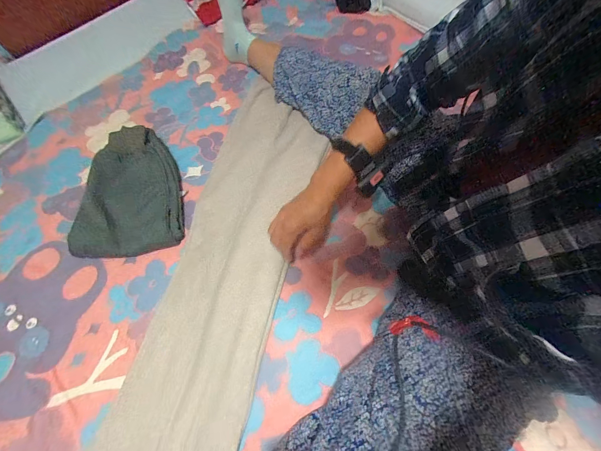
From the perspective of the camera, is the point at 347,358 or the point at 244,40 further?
the point at 244,40

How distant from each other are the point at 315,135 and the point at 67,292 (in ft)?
2.037

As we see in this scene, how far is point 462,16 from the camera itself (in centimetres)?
29.2

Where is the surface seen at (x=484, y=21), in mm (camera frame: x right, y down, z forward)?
(185, -205, 268)

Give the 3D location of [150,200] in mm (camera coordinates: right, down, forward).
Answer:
(-323, -55, 576)

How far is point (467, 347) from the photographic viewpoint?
13.99 inches

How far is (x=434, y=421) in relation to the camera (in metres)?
0.315

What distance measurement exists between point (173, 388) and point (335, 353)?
276 mm

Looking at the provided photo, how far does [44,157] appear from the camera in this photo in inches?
27.70

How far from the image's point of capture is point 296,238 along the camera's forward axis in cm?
42.7

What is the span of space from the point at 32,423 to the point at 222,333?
326mm

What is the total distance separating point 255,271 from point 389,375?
28.8cm

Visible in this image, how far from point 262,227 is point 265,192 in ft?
0.265

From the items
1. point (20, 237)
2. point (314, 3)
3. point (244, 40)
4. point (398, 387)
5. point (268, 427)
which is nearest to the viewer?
point (398, 387)

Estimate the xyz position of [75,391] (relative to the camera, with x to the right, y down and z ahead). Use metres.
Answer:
(-0.382, 0.282, 0.455)

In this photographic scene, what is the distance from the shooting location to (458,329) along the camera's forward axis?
0.372 meters

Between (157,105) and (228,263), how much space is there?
1.719 ft

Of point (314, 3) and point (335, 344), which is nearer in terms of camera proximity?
point (335, 344)

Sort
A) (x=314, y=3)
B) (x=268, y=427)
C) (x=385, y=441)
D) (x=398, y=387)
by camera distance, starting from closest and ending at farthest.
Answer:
1. (x=385, y=441)
2. (x=398, y=387)
3. (x=268, y=427)
4. (x=314, y=3)

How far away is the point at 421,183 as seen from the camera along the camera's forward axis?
1.621ft

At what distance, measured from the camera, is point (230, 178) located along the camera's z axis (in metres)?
0.593

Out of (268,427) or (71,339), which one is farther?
(71,339)

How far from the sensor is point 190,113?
72.2 centimetres
